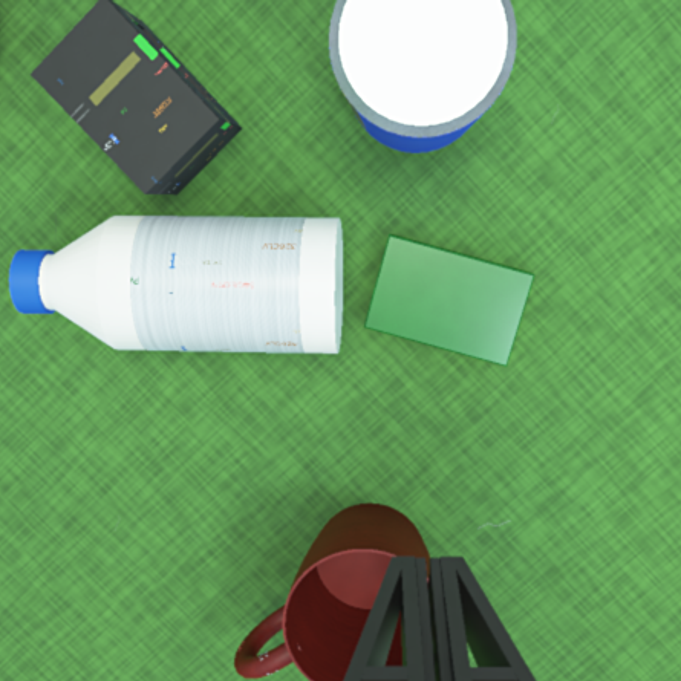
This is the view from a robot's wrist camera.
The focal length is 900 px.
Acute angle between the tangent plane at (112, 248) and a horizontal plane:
35°
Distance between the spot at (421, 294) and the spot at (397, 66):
139 millimeters
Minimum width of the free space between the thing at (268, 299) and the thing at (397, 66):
40 millimeters
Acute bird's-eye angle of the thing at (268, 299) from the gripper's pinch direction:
1°
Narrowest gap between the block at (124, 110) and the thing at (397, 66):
54 millimeters
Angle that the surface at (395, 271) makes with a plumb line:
90°
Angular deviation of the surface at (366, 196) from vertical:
90°
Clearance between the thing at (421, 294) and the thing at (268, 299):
11 millimeters
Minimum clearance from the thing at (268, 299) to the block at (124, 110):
10 millimeters
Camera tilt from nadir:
10°
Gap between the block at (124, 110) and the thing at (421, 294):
88 millimeters
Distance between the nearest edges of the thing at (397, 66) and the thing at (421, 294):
40 millimeters
